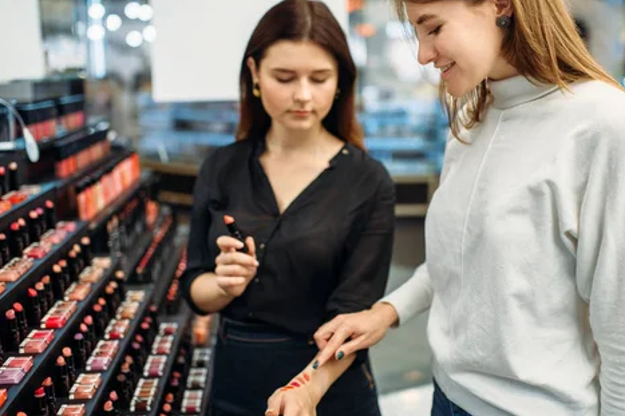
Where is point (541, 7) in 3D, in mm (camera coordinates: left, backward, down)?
(-323, -1003, -284)

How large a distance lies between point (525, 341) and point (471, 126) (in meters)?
0.39

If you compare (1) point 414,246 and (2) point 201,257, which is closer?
(2) point 201,257

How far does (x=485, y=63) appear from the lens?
1.06m

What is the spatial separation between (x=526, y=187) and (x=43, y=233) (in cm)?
134

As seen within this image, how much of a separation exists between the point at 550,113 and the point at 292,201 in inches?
29.1

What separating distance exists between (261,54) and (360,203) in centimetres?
41

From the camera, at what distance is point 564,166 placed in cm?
99

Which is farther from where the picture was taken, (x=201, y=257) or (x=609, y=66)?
(x=609, y=66)

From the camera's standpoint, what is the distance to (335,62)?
1.63 m

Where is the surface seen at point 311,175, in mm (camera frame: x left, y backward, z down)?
(3, -1698, -76)

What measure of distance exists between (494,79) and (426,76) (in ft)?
1.67

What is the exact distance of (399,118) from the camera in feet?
22.7

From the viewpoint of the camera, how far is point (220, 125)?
697 centimetres

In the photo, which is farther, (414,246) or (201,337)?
(414,246)

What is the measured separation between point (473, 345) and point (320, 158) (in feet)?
2.35

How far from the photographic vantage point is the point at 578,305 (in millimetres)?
1072

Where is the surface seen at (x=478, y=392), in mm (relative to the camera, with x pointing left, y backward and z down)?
(-268, -1147, 298)

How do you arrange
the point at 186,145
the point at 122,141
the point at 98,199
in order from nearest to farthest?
the point at 98,199
the point at 122,141
the point at 186,145

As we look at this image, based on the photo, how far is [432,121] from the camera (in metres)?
6.91

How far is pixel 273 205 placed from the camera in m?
1.65

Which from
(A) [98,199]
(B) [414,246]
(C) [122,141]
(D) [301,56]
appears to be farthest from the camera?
(B) [414,246]

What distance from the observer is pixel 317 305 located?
163 centimetres
